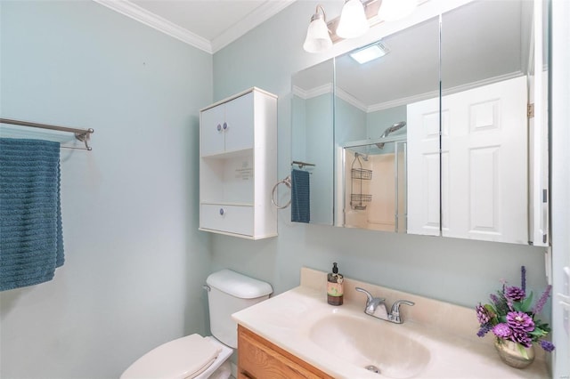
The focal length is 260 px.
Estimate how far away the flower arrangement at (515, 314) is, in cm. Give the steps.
Edge pixels: (524, 266), (524, 347)
Real size: about 23.2 cm
Size in the image = 347 - 266 = 81 px
Distance = focal length * real size / size in the image = 260 * 23.2 / 81 = 74.5 cm
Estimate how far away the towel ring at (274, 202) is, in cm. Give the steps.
Edge pixels: (281, 179), (281, 209)
Real size: about 16.6 cm
Size in the image = 209 - 179 = 30 px
Distance = focal length * real size / size in the image = 260 * 16.6 / 30 = 143.9 cm
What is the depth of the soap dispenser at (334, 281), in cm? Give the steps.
Edge pixels: (335, 262), (335, 305)
Real size: about 19.5 cm
Size in the image = 305 - 262 = 43 px
Distance = focal length * real size / size in the image = 260 * 19.5 / 43 = 117.9 cm
